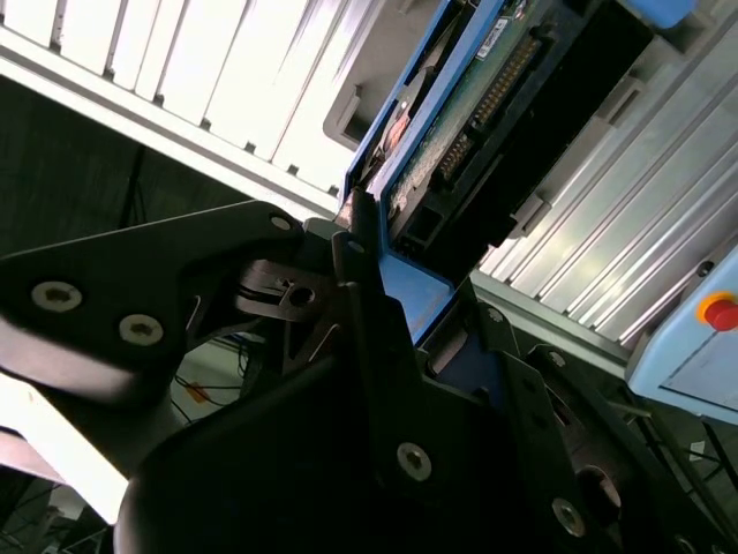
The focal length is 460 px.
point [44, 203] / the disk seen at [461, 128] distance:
1.499 m
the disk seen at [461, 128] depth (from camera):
0.121 m
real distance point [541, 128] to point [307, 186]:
0.309 m
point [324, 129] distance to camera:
0.372 m
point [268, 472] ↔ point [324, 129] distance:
0.345 m
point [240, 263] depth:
0.097 m
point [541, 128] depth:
0.115 m
